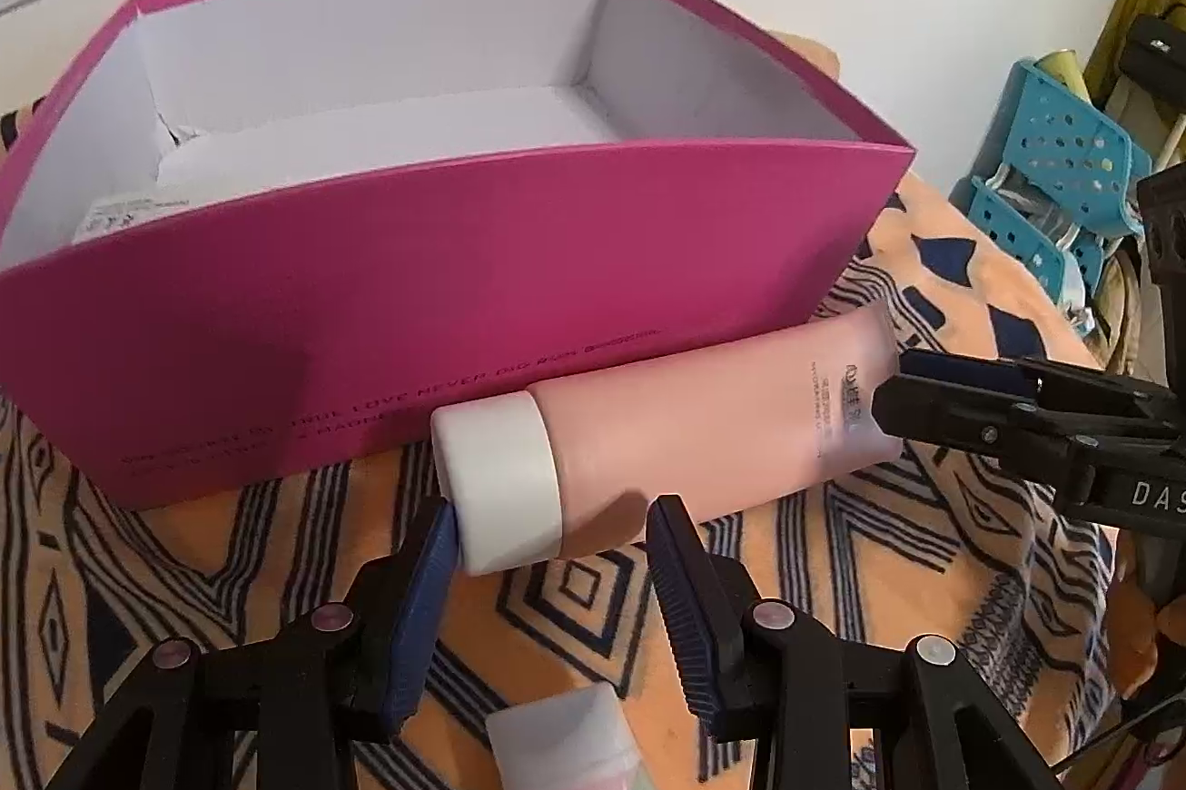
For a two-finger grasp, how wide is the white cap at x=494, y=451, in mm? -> around 26 millimetres
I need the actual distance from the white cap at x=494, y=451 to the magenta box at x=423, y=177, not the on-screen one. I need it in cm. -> around 6.1 centimetres
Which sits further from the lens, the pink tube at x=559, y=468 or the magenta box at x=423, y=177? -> the pink tube
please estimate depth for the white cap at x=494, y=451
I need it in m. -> around 0.124 metres
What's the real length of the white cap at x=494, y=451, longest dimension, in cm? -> around 4.1 centimetres
